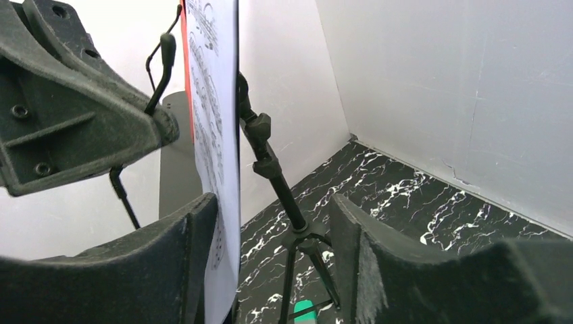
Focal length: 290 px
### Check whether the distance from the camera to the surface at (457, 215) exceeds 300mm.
Yes

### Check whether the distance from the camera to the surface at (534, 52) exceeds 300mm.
Yes

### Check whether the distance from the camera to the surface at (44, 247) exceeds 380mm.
Yes

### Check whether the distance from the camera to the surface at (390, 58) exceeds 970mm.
No

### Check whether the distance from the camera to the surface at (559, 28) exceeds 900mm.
No

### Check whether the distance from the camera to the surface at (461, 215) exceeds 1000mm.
No

